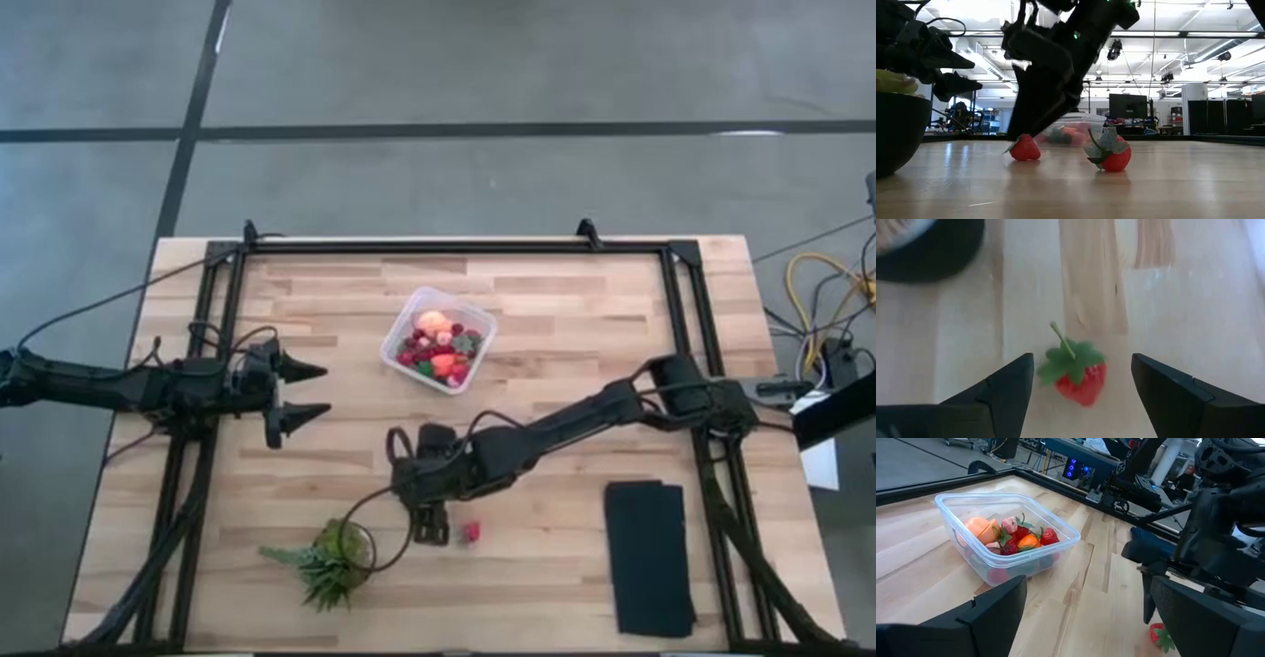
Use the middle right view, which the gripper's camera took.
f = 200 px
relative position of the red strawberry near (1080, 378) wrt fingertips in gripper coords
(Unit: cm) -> left 0.4, then down 1.5, then forward 0.7
